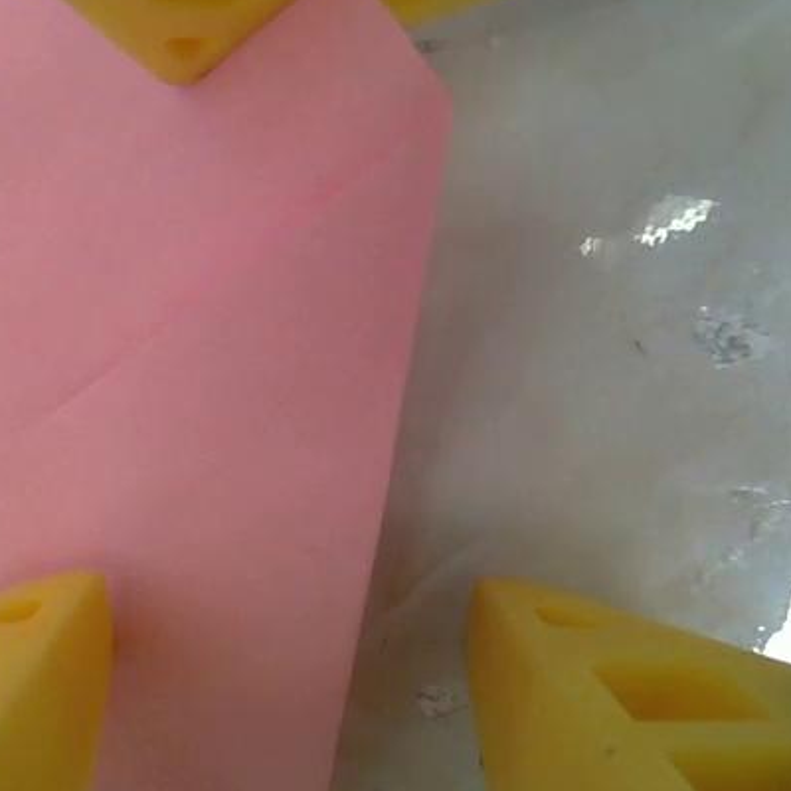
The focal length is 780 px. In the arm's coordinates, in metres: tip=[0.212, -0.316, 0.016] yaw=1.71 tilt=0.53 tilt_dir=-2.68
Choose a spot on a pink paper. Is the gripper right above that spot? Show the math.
Pink paper: pixel (93, 307)
Spot straight below the gripper: (289, 610)
Gap right in the picture ≈ -0.026 m
Gap up in the picture ≈ 0.037 m
Picture right, in the arm's axes = (cos(yaw), sin(yaw)) = (cos(1.71), sin(1.71)) = (-0.139, 0.990)
Picture up, in the arm's axes = (-sin(yaw), cos(yaw)) = (-0.990, -0.139)
Move = gap right × picture right + gap up × picture up = -0.026 × (-0.139, 0.990) + 0.037 × (-0.990, -0.139) = (-0.033, -0.031) m
New position = tip + move = (0.212, -0.316) + (-0.033, -0.031) = (0.179, -0.347) m
Distance to move = √((-0.033)² + (-0.031)²) = 0.045 m
Lined up (within 0.02 m)? 0.045 ≥ 0.02, so no
